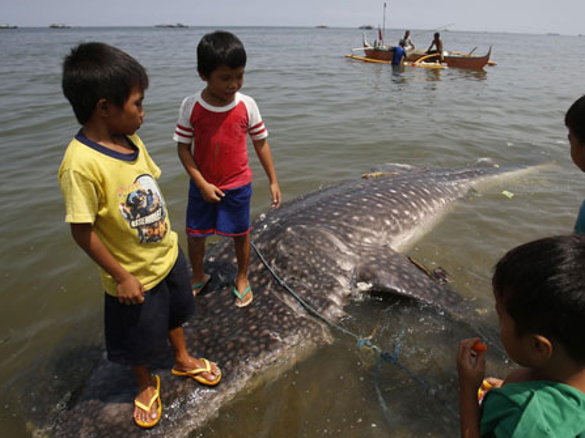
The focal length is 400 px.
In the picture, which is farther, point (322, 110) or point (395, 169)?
point (322, 110)

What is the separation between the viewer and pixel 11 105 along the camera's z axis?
11414 millimetres

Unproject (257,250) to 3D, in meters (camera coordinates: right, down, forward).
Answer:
(-0.34, 0.31, 3.85)

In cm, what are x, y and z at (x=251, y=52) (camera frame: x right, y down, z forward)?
(-305, -1260, 3043)

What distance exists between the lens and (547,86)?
16.4m

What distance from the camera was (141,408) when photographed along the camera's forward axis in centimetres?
248

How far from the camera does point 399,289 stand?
353 cm

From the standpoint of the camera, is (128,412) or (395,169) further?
(395,169)

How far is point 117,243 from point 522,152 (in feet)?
27.4

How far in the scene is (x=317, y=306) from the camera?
135 inches

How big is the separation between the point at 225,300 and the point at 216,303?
0.09 metres

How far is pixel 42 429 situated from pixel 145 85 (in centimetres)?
223

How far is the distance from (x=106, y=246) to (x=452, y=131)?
896 cm

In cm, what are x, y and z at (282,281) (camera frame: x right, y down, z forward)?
(-9, 57, 356)

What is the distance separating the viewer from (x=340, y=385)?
2.85 metres

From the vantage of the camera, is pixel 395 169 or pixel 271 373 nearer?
pixel 271 373

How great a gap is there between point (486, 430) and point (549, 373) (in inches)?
11.4

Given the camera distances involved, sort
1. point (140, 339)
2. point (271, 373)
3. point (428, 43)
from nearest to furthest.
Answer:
1. point (140, 339)
2. point (271, 373)
3. point (428, 43)

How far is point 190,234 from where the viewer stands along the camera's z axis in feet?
11.0

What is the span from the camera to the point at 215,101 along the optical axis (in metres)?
2.98

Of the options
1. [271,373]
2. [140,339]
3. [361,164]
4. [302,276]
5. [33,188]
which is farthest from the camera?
[361,164]

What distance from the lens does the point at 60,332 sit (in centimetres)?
353

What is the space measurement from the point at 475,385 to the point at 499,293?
356 mm
